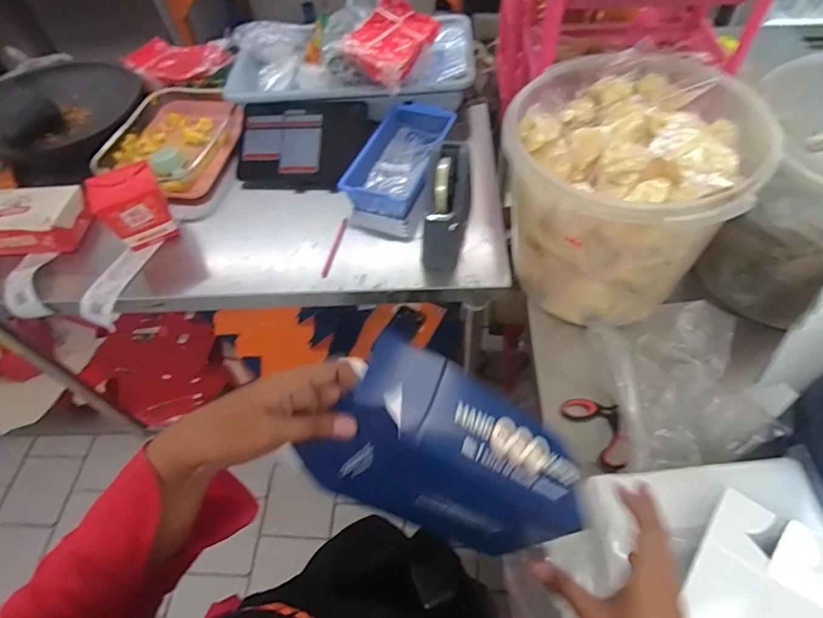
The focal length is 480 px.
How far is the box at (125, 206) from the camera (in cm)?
81.1
